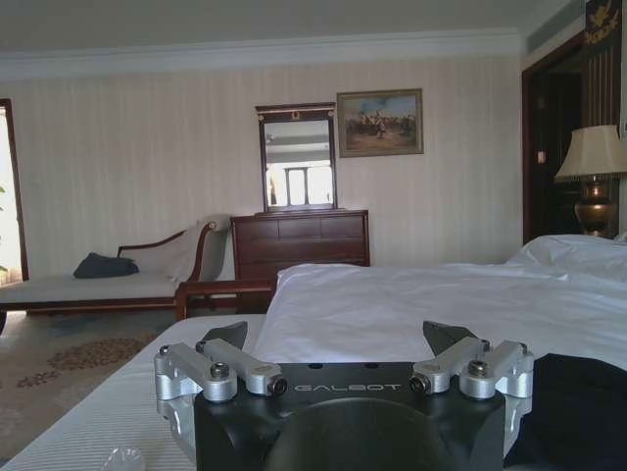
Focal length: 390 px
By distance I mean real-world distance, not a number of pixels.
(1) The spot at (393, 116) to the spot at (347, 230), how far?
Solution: Estimated: 1.24 meters.
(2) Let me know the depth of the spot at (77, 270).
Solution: Estimated at 3.39 meters.
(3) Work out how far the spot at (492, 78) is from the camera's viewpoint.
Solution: Approximately 3.63 meters.
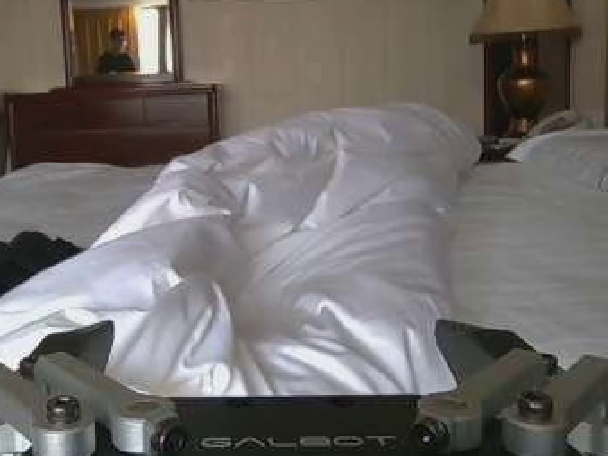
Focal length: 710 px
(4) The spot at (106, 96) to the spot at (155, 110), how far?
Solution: Estimated: 0.27 meters.
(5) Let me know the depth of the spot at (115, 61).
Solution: Estimated at 4.07 meters.
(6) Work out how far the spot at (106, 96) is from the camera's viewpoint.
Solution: Approximately 3.69 meters.
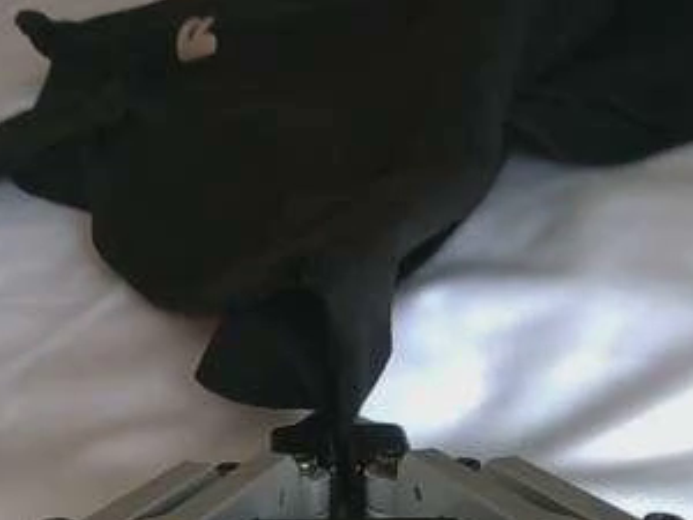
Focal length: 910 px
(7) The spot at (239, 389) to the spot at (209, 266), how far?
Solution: Estimated: 0.07 meters.
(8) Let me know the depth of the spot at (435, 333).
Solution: Estimated at 0.25 meters.
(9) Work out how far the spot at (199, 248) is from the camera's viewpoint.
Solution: Approximately 0.32 meters.
